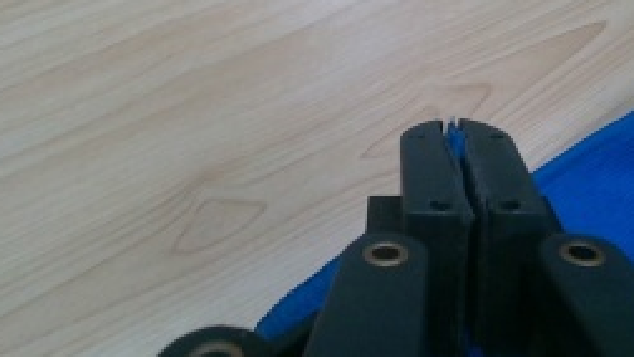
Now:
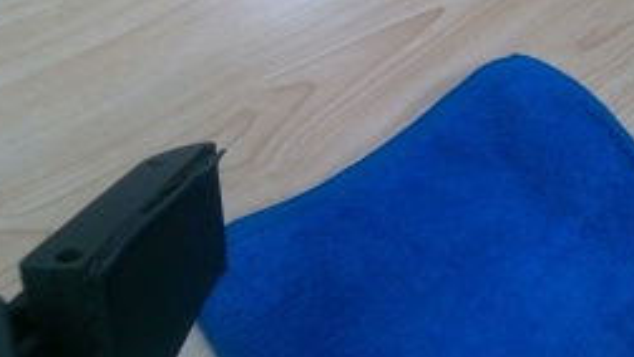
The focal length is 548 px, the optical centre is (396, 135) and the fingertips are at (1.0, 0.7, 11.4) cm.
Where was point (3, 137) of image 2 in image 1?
[216, 112]
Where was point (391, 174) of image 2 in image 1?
[580, 175]
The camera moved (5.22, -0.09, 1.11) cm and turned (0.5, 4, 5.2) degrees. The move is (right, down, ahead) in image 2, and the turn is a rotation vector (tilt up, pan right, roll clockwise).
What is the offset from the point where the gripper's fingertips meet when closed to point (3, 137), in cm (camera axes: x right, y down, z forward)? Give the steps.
Same point in image 1: (216, 112)
Lens distortion: small
With the camera's turn undone = (216, 112) rotated by (-0.5, -4, -5.2) degrees = (171, 135)
Shift in x = 171 - 3 = 168 px
Pixels from centre = 171 - 396 = -225 px
Depth = (focal length · move right - pixels from centre · move ahead) / shift = (548 · 5.22 - (-225) · 1.11) / 168 = (2860.56 - (-249.75)) / 168 = 3110.31 / 168 = 18.5 cm
Right of the camera = (x - centre x) · depth / focal length = (3 - 396) · 18.5 / 548 = -13.3 cm
Down from the camera = (y - centre y) · depth / focal length = (137 - 135) · 18.5 / 548 = 0.1 cm
Offset = (right, down, depth) - fingertips = (-13.3, 0.1, 18.5) - (1.0, 0.7, 11.4) = (-14.3, -0.6, 7.1) cm
Between the fingers? no
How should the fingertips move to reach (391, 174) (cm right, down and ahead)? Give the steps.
Same point in image 1: (580, 175)
Lens distortion: small
With the camera's turn undone = (580, 175) rotated by (-0.5, -4, -5.2) degrees = (541, 164)
Shift in x = 541 - 391 = 150 px
Pixels from centre = 541 - 396 = 145 px
Depth = (focal length · move right - pixels from centre · move ahead) / shift = (548 · 5.22 - 145 · 1.11) / 150 = (2860.56 - 160.95) / 150 = 2699.61 / 150 = 18.0 cm
Right of the camera = (x - centre x) · depth / focal length = (391 - 396) · 18.0 / 548 = -0.2 cm
Down from the camera = (y - centre y) · depth / focal length = (174 - 135) · 18.0 / 548 = 1.3 cm
Offset = (right, down, depth) - fingertips = (-0.2, 1.3, 18.0) - (1.0, 0.7, 11.4) = (-1.2, 0.6, 6.6) cm
Between the fingers? no
